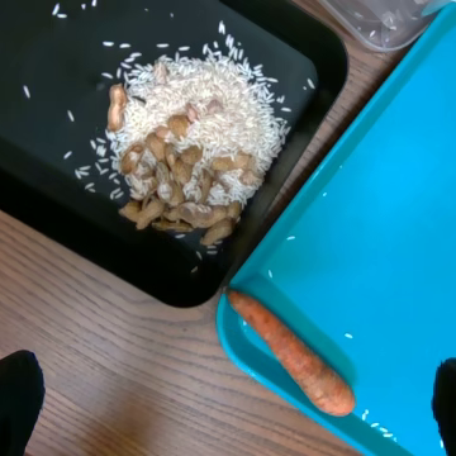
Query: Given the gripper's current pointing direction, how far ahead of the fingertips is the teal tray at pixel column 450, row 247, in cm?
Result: 17.8 centimetres
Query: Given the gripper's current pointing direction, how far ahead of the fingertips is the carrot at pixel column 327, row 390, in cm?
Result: 13.1 centimetres
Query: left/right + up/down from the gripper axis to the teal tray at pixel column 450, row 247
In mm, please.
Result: 146 millimetres to the right; 64 millimetres down
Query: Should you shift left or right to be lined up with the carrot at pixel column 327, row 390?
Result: Right
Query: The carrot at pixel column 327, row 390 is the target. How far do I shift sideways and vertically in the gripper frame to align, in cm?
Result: 6.0 centimetres to the right; 14.9 centimetres down
